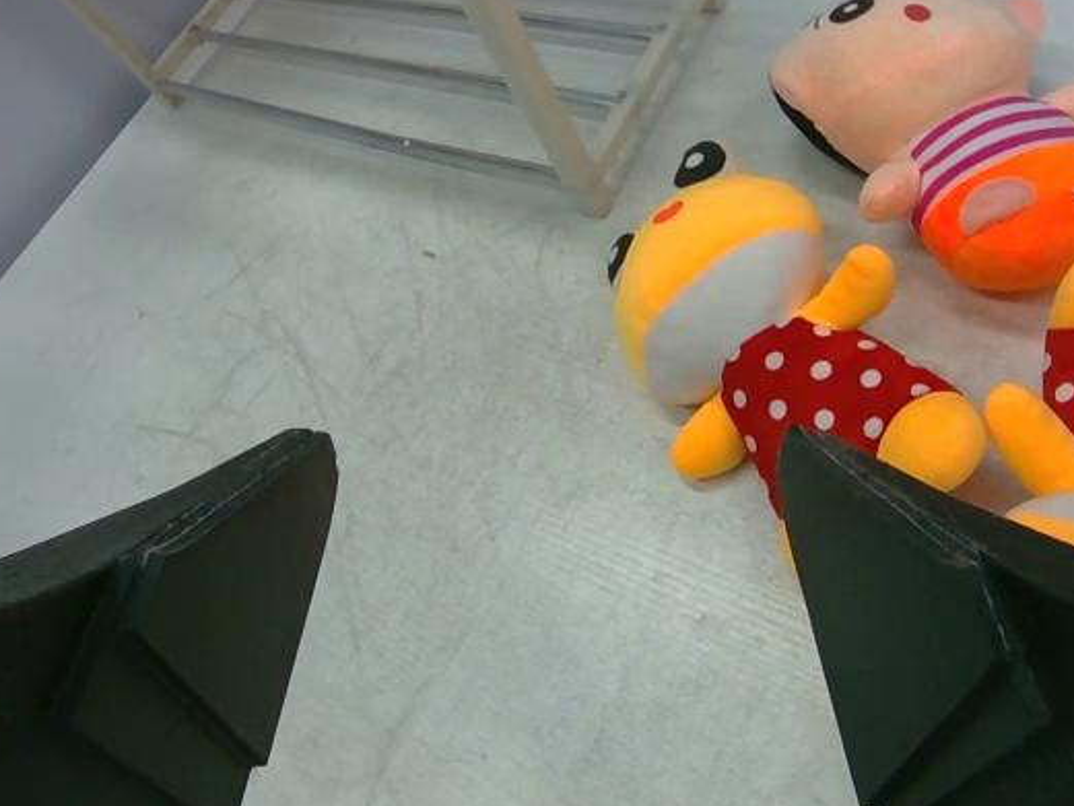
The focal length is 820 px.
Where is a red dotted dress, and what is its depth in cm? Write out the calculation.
Pixel: (837, 382)
Edges: (745, 441), (886, 344)
Span in pixels = sqrt((886 - 745)^2 + (441 - 344)^2) = 171 px
Actual span: about 7.0 cm
Distance = focal length * actual span / span in pixels = 820 * 7.0 / 171 = 33.6 cm
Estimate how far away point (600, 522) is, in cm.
39.3
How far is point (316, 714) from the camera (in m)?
0.393
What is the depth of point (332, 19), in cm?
68.9
